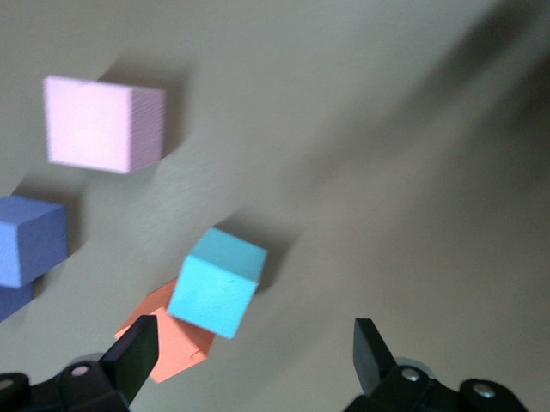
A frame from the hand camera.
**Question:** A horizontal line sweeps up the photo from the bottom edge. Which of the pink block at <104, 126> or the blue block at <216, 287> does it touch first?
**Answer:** the blue block

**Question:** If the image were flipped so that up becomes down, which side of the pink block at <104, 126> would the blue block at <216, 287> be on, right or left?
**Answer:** right

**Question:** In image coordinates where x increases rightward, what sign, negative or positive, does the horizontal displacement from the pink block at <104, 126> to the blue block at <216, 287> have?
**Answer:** positive

